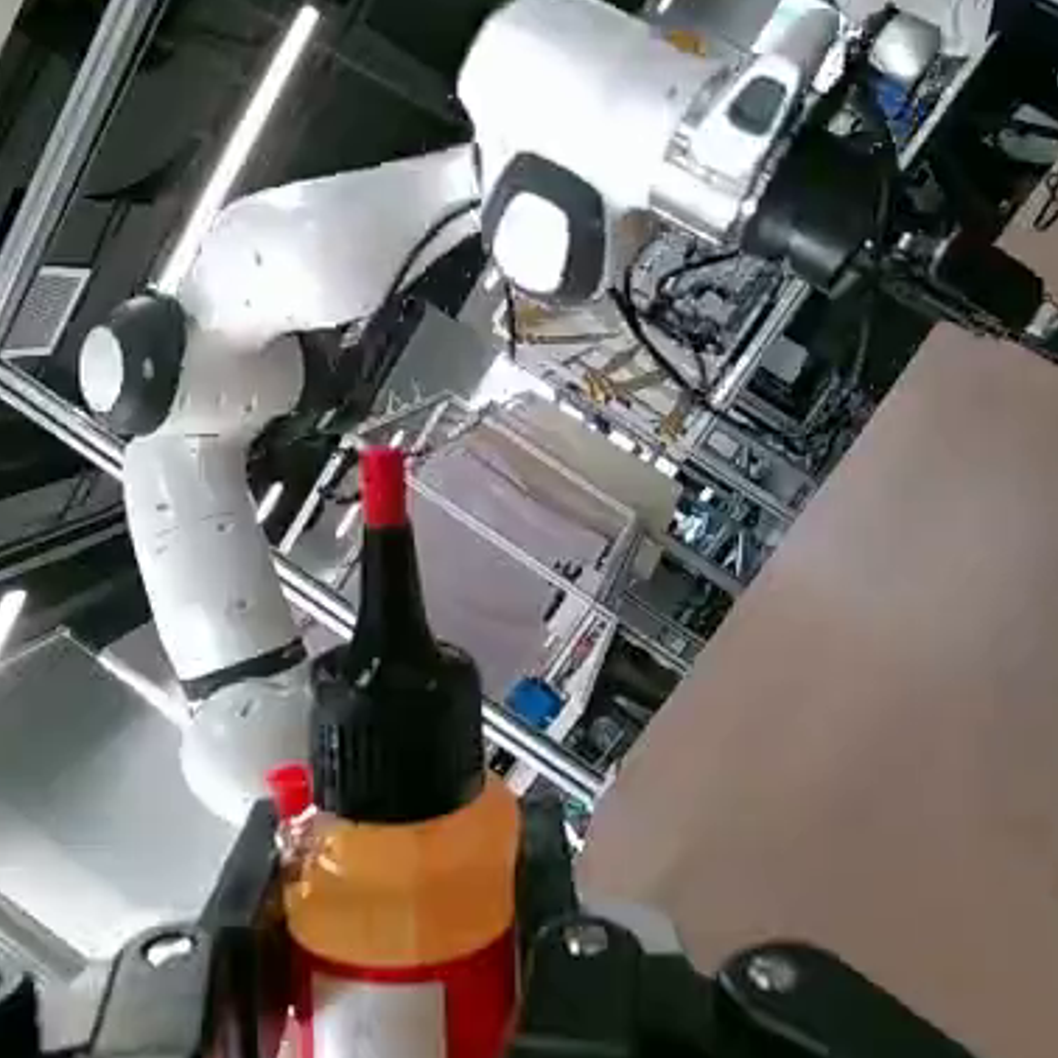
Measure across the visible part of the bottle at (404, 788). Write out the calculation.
Actual span ≈ 2.4 cm
Edges: (313, 787), (507, 791)
Apparent span = √((507 − 313)² + (791 − 787)²) = 194 px
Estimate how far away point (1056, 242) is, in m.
1.028
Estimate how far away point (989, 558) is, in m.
0.697
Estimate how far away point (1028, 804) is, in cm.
47.7
